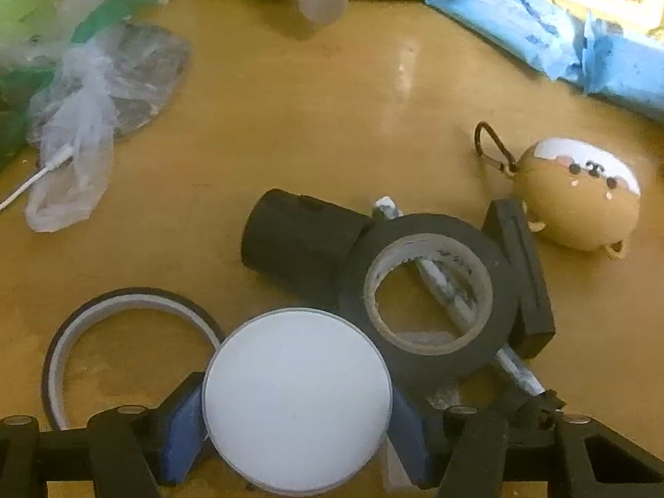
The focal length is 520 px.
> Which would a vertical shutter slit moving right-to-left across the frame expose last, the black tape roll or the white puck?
the white puck
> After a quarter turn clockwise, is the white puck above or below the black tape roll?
above
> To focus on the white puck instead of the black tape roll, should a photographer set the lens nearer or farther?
nearer
